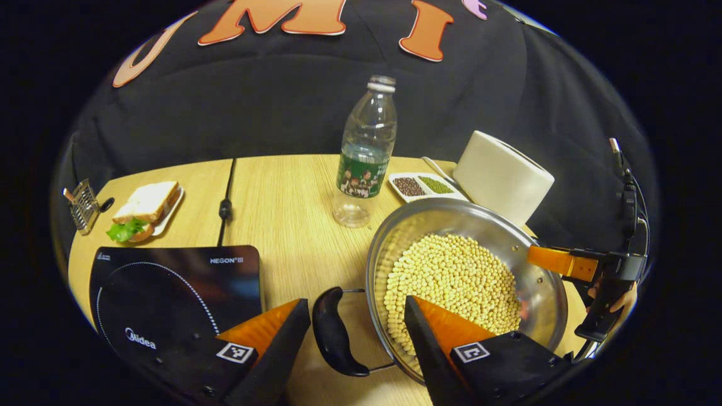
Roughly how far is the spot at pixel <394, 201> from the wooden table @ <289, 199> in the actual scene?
That's roughly 7.5 inches.
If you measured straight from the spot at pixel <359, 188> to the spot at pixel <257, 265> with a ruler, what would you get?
Close to 6.3 inches.
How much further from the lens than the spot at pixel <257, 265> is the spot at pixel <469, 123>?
Just about 12.9 inches.
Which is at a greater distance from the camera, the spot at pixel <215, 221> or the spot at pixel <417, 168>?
The spot at pixel <417, 168> lies farther out.
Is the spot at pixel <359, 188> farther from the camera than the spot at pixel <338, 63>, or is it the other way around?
The spot at pixel <338, 63> is deeper.
